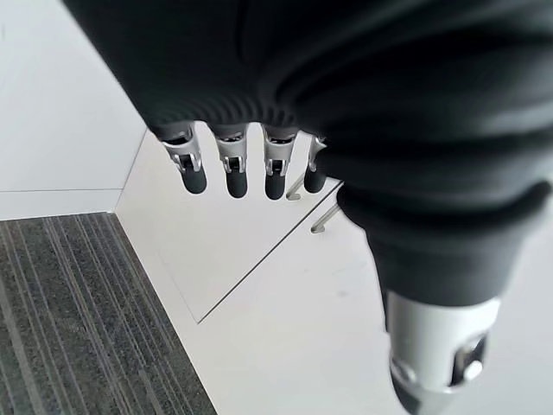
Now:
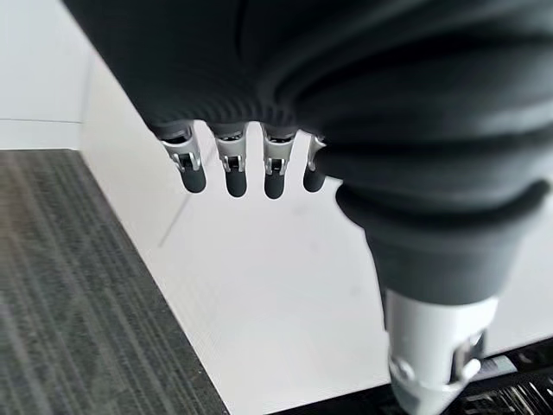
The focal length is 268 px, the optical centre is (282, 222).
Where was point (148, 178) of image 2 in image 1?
[188, 249]
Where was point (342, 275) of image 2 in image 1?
hidden
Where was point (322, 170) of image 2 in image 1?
on the gripper
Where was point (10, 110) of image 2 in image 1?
[52, 176]
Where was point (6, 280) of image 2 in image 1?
[42, 368]
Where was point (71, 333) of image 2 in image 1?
out of view
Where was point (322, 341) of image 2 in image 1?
out of view
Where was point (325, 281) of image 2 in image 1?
hidden
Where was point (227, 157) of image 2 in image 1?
on the gripper
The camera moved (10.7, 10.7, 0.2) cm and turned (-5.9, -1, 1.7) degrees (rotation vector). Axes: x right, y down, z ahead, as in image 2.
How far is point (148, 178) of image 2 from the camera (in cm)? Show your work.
Match in image 1: (188, 249)
Lens distortion: small
With the camera's turn undone = (188, 249) rotated by (5.9, 1, -1.7) degrees = (194, 224)
Disparity in x = 194 − 148 = 46 px
Pixels from centre = 194 − 282 = -88 px
Depth = (focal length × move right − pixels from centre × move ahead) ÷ disparity = (268 × 10.7 − (-88) × 0.2) ÷ 46 = (2867.6 − (-17.6)) ÷ 46 = 2885.2 ÷ 46 = 62.7 cm
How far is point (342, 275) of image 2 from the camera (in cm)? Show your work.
Match in image 1: hidden, so can't triangulate
Estimated depth ≈ 37.7 cm
